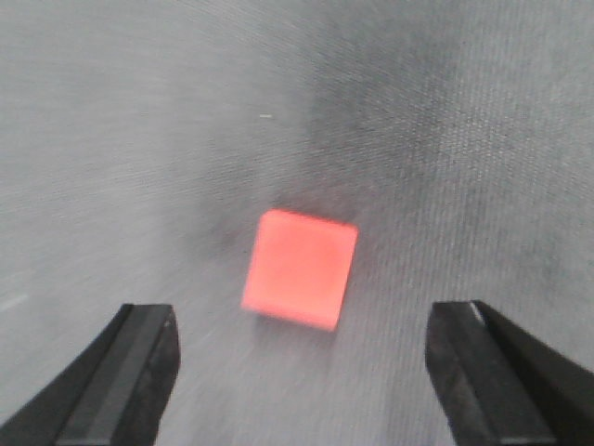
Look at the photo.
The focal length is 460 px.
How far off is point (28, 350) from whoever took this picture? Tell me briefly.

Around 0.20 metres.

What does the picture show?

A coral-red, square-looking block lies on a dark grey surface, with two black gripper fingers at the bottom of the view.

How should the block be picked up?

Grip it by two opposite sides.

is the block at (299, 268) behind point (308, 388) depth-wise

No.

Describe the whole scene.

A single coral-red block sits slightly turned on a grey, fabric-like surface with paler, blurry patches. Two black gripper fingers reach in from the bottom corners, and a tiny pale speck lies above the block.

